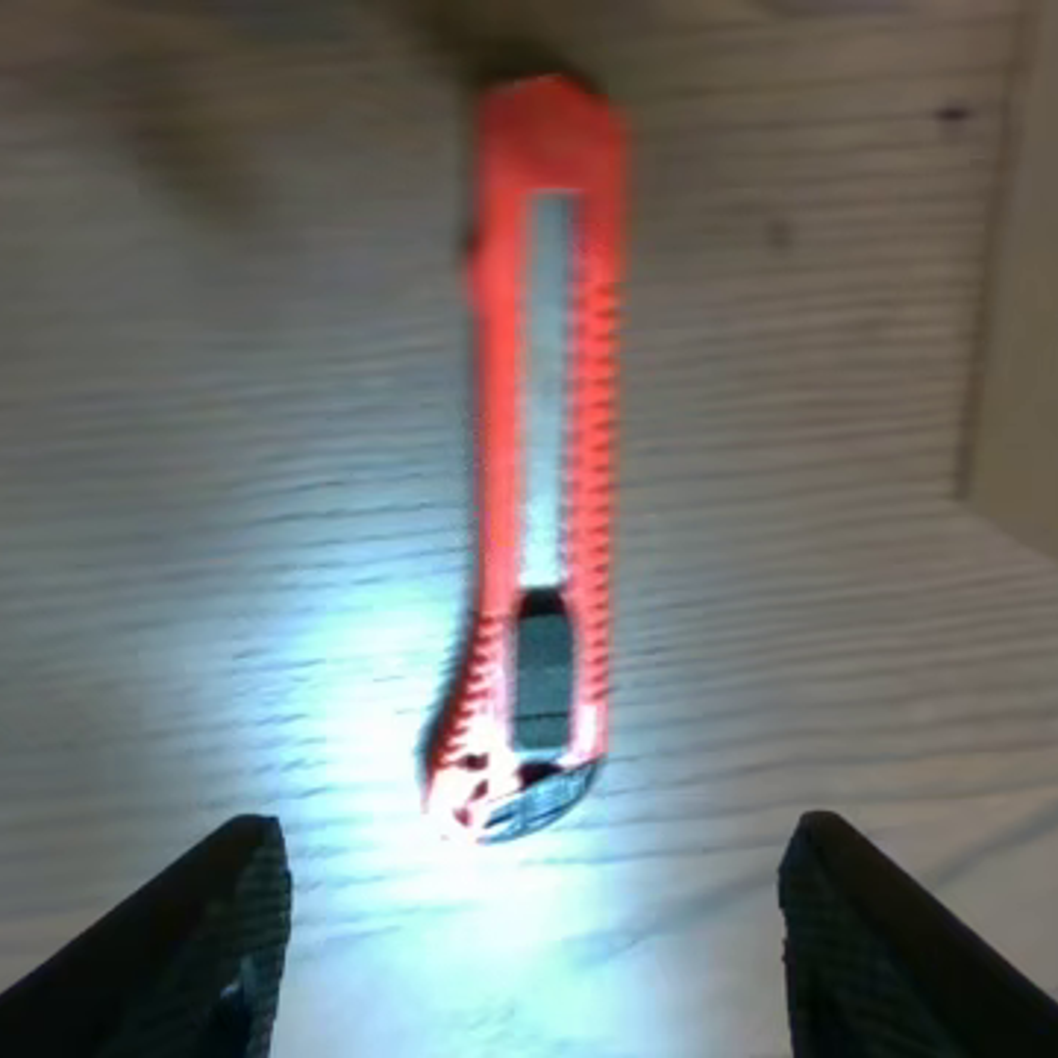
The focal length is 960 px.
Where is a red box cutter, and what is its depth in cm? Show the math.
Position in the image: (518, 747)
Endpoints: (510, 836), (571, 80)
Span in pixels = √((571 − 510)² + (836 − 80)²) = 758 px
Actual span ≈ 14.5 cm
Distance from the camera = focal length × actual span / span in pixels = 960 × 14.5 / 758 = 18.4 cm
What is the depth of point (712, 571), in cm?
19.8
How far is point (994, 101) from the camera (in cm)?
17.4
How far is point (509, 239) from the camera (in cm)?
16.1
